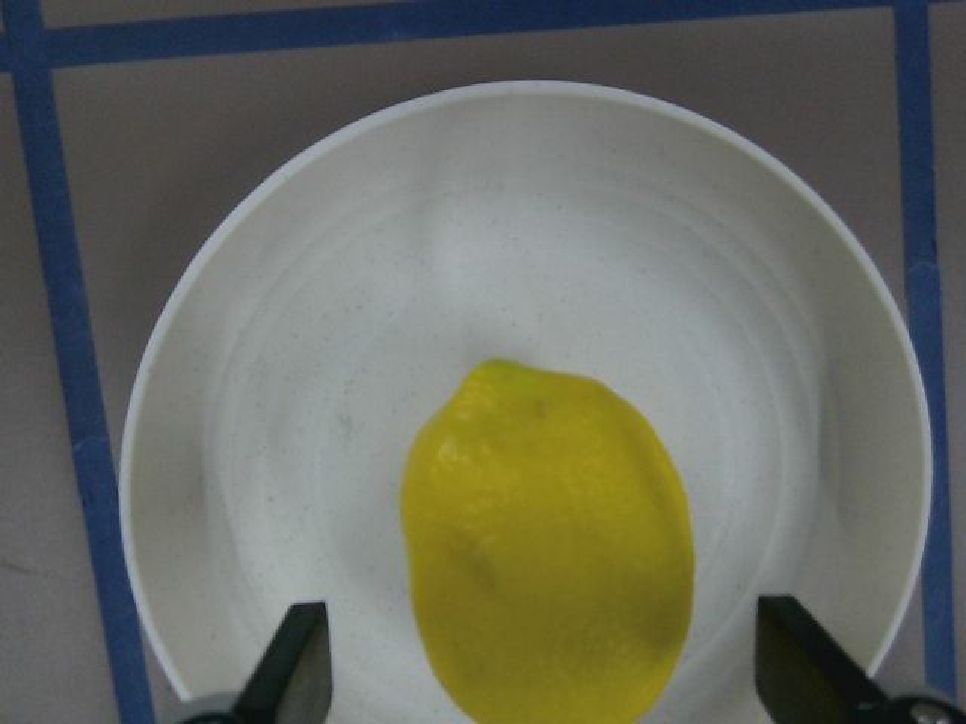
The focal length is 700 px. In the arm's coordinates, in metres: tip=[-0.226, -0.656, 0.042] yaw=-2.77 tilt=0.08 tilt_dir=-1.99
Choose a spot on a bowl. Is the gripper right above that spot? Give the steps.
Bowl: at (571, 227)
Going straight down, the gripper lands at: (539, 619)
Offset right in the image ~ 0.013 m
Offset up in the image ~ 0.094 m
Image right, in the arm's axes = (cos(yaw), sin(yaw)) = (cos(-2.77), sin(-2.77)) = (-0.932, -0.363)
Image up, in the arm's axes = (-sin(yaw), cos(yaw)) = (0.363, -0.932)
Move = offset right * image right + offset up * image up = 0.013 * (-0.932, -0.363) + 0.094 * (0.363, -0.932) = (0.022, -0.092) m
New position = tip + move = (-0.226, -0.656) + (0.022, -0.092) = (-0.204, -0.748) m
Distance to move = sqrt(0.022**2 + (-0.092)**2) = 0.095 m
Lined up (within 0.02 m)? 0.095 >= 0.02, so no
